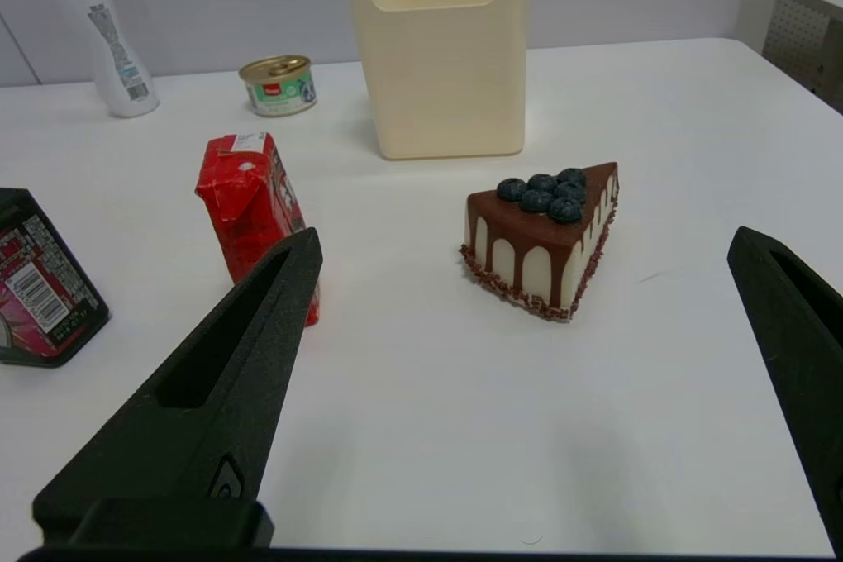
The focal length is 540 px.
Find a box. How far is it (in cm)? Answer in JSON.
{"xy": [440, 61], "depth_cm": 36.9}
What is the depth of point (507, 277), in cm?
27.4
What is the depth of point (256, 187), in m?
0.225
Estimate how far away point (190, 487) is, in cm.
6.5
